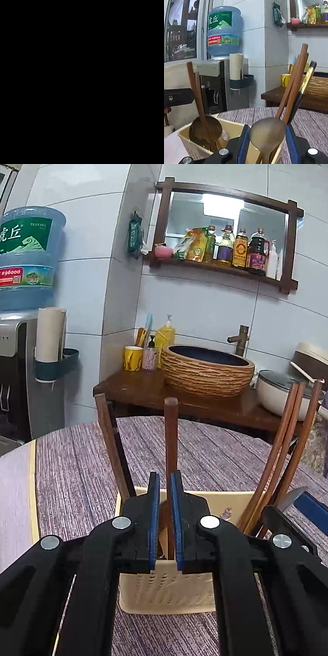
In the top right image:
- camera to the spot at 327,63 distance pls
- 0.918 meters
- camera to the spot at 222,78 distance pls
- 0.818 meters
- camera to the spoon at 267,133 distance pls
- 0.107 meters
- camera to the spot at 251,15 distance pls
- 0.901 meters
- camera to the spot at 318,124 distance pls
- 0.405 meters
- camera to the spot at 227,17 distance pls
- 0.812 meters
